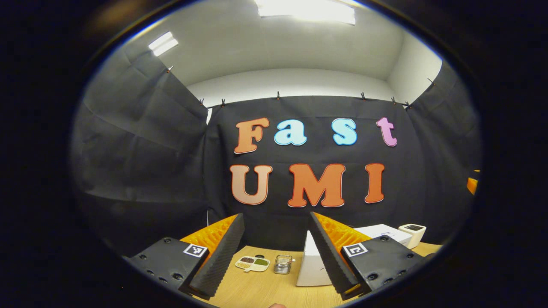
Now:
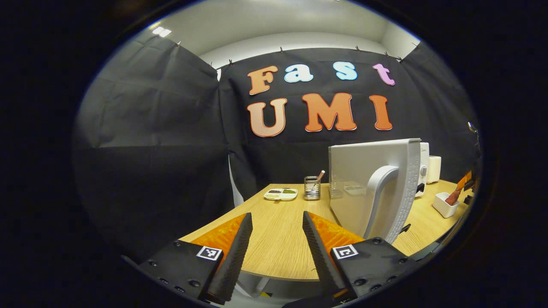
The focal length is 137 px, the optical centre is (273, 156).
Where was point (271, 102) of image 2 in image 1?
[255, 168]
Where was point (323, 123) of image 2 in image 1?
[308, 199]
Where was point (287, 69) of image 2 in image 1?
[279, 125]
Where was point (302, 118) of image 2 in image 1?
[286, 192]
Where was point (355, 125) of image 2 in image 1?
[343, 201]
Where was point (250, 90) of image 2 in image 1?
[235, 147]
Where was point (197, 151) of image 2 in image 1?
[170, 209]
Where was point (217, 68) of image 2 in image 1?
[208, 107]
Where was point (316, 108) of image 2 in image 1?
[303, 181]
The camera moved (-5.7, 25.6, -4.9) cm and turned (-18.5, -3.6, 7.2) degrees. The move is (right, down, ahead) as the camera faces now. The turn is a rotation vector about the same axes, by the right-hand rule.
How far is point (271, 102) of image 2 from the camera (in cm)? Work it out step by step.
Match in image 1: (255, 168)
Lens distortion: too large to triangulate
Estimated depth ≈ 98.6 cm
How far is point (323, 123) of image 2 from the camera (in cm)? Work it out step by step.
Match in image 1: (308, 199)
Lens distortion: too large to triangulate
Estimated depth ≈ 87.7 cm
